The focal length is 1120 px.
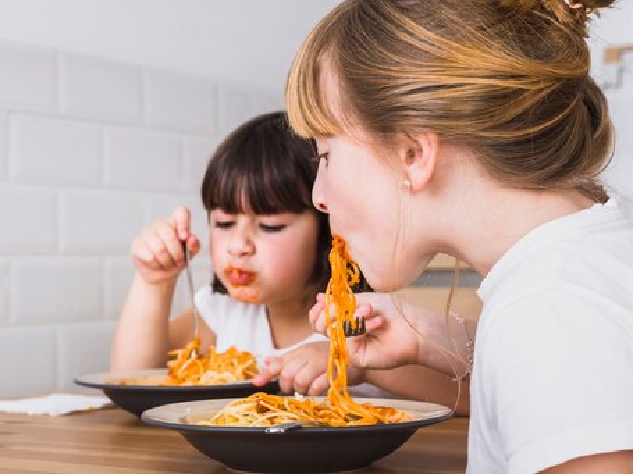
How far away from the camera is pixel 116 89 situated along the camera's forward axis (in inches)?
83.7

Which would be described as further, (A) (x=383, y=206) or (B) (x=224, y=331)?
(B) (x=224, y=331)

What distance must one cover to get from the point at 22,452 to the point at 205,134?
125cm

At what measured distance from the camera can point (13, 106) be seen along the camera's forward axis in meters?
1.93

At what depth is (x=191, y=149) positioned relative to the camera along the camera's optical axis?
2312 millimetres

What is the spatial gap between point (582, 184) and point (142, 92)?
4.18 ft

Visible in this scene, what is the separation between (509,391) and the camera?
2.87 feet

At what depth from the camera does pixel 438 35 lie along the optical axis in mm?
997

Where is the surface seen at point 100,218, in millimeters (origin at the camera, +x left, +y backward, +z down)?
(408, -2108, -34)

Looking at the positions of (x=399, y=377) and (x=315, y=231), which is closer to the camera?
(x=399, y=377)

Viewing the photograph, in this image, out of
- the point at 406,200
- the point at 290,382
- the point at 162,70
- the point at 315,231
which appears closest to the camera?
the point at 406,200

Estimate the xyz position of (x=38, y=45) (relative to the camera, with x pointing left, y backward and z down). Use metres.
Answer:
(0.49, -1.97, -0.34)

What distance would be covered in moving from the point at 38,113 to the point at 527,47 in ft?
3.86

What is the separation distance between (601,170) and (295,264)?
0.82 meters

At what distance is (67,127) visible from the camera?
2.03 metres

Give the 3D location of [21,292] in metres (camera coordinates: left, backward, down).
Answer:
(0.52, -1.96, 0.10)

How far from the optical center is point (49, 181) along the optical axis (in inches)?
78.6

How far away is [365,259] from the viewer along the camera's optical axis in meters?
1.11

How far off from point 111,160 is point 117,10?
29cm

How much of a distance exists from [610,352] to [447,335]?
1.74 feet

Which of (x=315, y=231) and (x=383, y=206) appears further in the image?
(x=315, y=231)

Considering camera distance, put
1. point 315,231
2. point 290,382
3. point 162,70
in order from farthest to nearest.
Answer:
1. point 162,70
2. point 315,231
3. point 290,382

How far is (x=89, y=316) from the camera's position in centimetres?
210
